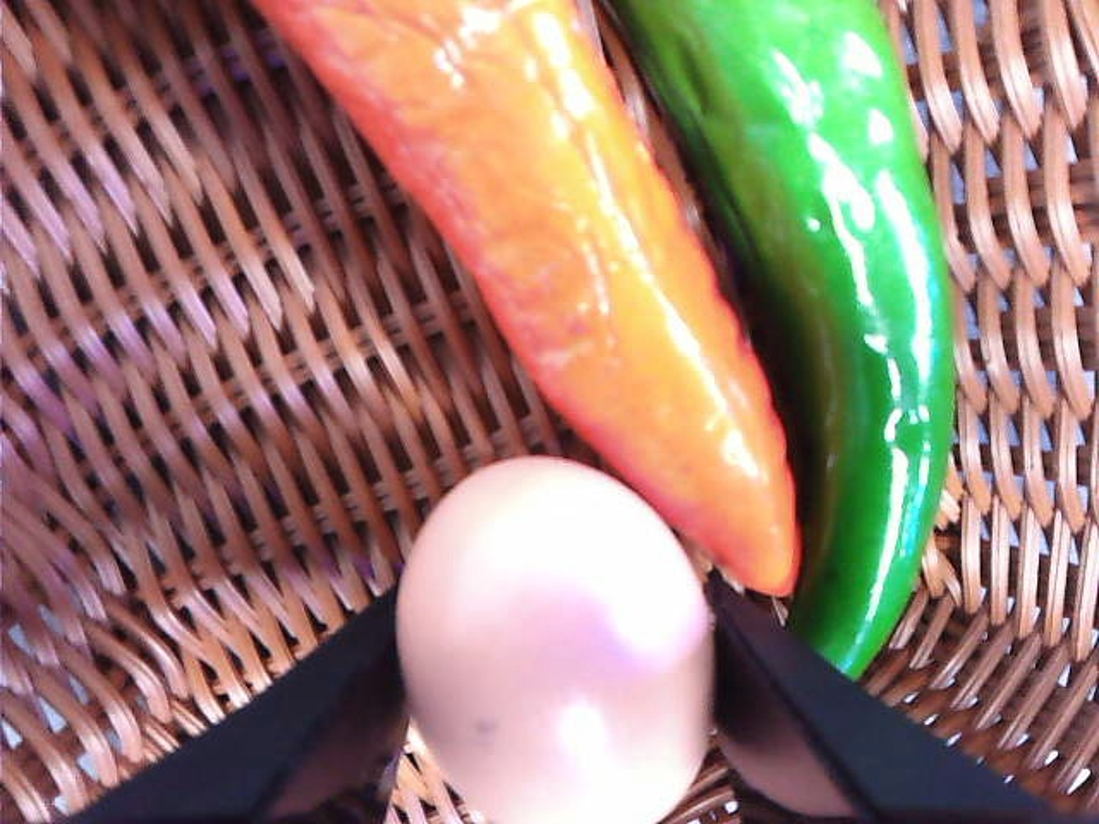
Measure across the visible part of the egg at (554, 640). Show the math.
Real size ≈ 4.1 cm
Opposite edges: (397, 640), (711, 640)
Size in the image = 711 − 397 = 314 px
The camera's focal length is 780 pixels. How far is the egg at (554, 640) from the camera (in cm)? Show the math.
Distance from the camera = focal length × real size / size in the image = 780 × 4.1 / 314 = 10.2 cm
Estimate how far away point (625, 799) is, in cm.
9.3
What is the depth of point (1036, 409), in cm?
13.0
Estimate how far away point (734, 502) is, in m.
0.119
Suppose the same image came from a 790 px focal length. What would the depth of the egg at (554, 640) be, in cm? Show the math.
Distance from the camera = focal length × real size / size in the image = 790 × 4.1 / 314 = 10.3 cm
